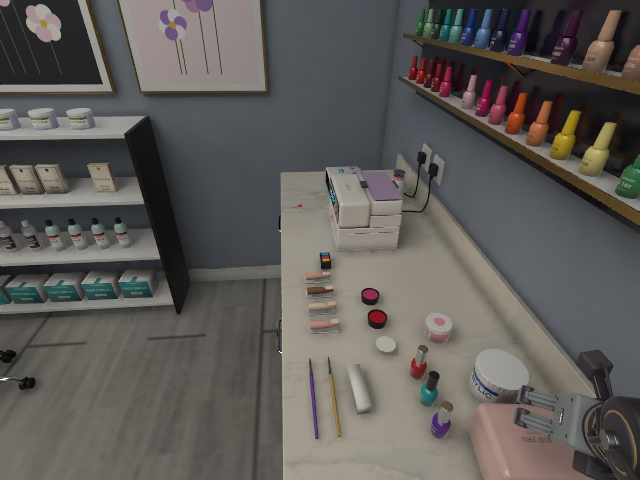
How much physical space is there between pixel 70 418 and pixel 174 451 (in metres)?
0.512

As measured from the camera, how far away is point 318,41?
63.48 inches

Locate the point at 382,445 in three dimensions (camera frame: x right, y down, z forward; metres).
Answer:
(0.109, 0.359, 0.615)

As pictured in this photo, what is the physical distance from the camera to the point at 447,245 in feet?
3.744

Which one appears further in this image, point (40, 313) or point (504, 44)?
point (40, 313)

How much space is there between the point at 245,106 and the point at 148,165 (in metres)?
0.544

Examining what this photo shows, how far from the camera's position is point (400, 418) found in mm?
656

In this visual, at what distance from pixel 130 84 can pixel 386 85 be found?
3.990 feet

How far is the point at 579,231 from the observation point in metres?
0.649

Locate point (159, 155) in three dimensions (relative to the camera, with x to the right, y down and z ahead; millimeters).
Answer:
(-833, -439, 1827)

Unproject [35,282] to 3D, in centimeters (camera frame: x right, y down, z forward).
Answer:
(-156.1, 23.3, 193.1)

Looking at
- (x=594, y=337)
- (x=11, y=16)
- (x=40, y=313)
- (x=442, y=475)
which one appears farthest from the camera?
(x=40, y=313)

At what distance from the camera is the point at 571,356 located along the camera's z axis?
68.0cm

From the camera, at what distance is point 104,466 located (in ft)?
4.483

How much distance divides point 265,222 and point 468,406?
161.2cm

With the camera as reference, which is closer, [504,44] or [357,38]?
[504,44]

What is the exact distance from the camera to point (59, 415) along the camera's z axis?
1.534m

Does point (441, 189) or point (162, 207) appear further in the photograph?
point (162, 207)

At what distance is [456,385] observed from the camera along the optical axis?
0.716 m

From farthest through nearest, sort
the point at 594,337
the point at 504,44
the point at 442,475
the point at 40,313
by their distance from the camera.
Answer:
the point at 40,313
the point at 504,44
the point at 594,337
the point at 442,475

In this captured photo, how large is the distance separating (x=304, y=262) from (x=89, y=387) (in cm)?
134.4

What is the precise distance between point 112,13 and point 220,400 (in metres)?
1.741

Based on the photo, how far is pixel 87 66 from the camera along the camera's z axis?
1.555 metres
